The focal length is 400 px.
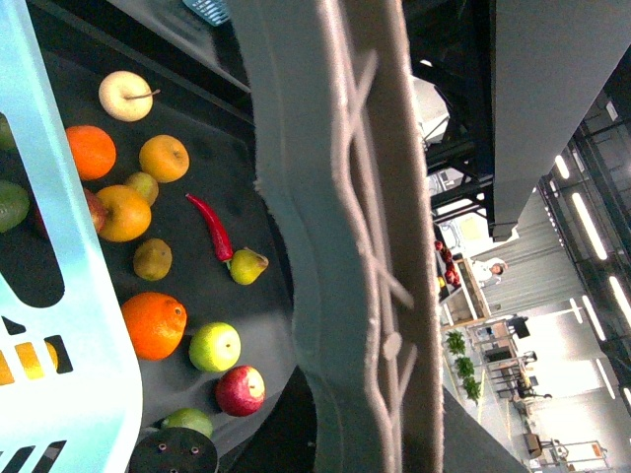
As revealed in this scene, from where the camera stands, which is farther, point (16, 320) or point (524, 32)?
point (524, 32)

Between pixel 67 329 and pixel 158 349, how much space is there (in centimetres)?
33.2

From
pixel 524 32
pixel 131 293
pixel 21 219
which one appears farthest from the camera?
pixel 131 293

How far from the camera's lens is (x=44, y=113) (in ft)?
0.627

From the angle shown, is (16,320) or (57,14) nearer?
(16,320)

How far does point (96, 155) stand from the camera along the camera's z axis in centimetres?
53.2

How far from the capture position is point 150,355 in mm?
524

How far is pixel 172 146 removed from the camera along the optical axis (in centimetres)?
67.0

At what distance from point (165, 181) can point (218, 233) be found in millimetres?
147

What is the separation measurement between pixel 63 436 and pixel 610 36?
45.7 cm

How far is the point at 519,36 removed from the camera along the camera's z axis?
29.2cm

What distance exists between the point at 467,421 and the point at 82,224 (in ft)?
0.682

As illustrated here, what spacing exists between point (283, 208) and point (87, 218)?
0.607 ft

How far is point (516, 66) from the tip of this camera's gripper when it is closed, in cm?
33.3

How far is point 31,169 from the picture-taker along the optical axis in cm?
19.8

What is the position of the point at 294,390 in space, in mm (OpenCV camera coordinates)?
(-4, 30, 80)

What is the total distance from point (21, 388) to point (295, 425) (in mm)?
231

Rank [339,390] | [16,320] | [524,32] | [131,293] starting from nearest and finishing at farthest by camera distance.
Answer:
[339,390]
[16,320]
[524,32]
[131,293]

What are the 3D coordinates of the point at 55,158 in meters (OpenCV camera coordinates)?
(-0.129, -0.041, 0.194)

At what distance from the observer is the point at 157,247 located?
596 millimetres

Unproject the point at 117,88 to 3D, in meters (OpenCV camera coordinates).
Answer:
(-0.311, -0.241, 0.616)

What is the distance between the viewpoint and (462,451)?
0.226 ft

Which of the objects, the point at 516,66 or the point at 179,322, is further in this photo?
the point at 179,322

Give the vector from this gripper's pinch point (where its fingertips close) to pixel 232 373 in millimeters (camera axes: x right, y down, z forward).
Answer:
(-144, 198, 541)

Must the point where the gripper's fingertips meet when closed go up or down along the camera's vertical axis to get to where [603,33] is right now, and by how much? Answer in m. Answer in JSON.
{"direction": "up", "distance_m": 0.178}

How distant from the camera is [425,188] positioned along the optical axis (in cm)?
6.4

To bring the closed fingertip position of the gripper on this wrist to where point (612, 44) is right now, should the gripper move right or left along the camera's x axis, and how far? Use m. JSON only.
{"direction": "right", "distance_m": 0.231}
